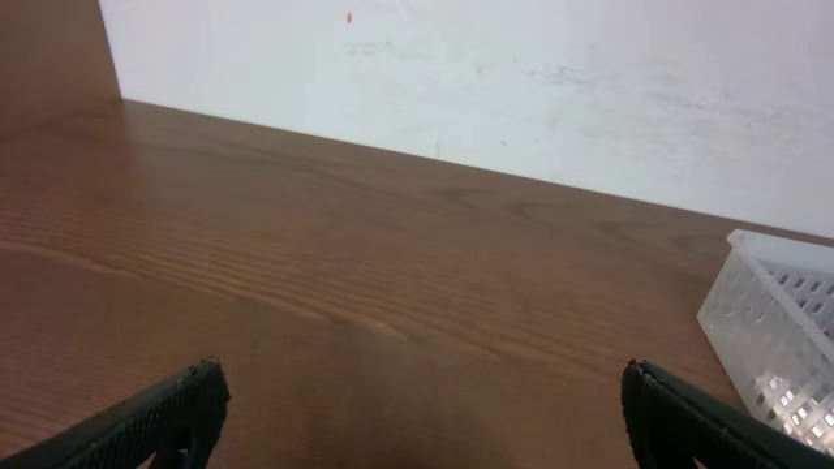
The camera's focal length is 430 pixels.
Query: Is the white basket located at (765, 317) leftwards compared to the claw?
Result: no
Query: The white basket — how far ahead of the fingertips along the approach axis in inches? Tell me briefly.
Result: Still 6.8 inches.
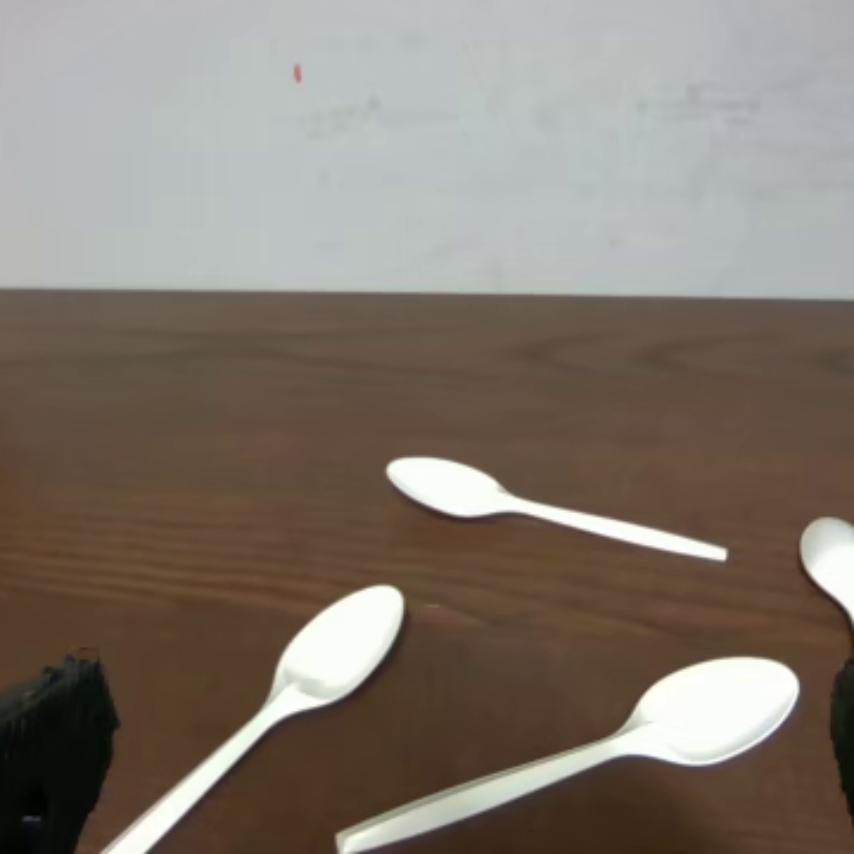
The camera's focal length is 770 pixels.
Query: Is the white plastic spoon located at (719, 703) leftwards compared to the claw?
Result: no
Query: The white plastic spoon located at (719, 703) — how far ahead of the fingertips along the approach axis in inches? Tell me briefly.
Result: Still 5.2 inches.
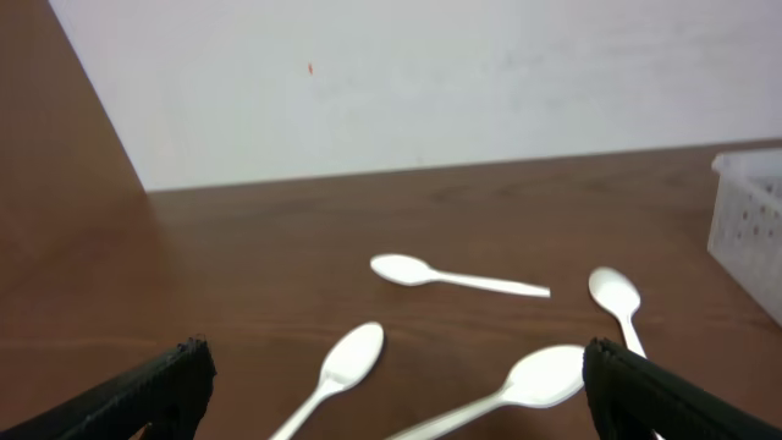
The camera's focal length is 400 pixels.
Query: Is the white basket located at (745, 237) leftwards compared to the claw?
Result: no
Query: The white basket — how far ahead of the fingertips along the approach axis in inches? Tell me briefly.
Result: Still 7.8 inches.
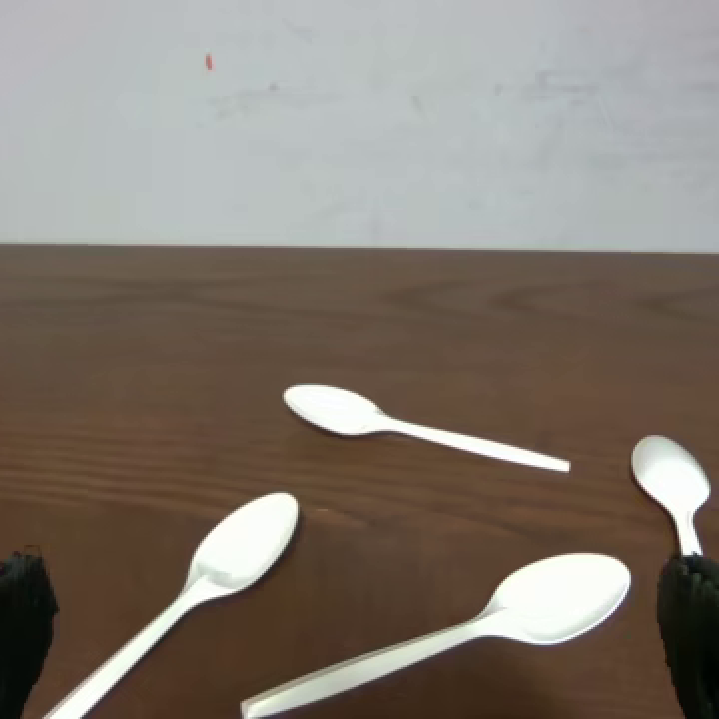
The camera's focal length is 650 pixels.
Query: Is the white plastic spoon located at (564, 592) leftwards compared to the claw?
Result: no
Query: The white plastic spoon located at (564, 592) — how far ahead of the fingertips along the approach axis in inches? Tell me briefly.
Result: Still 5.2 inches.
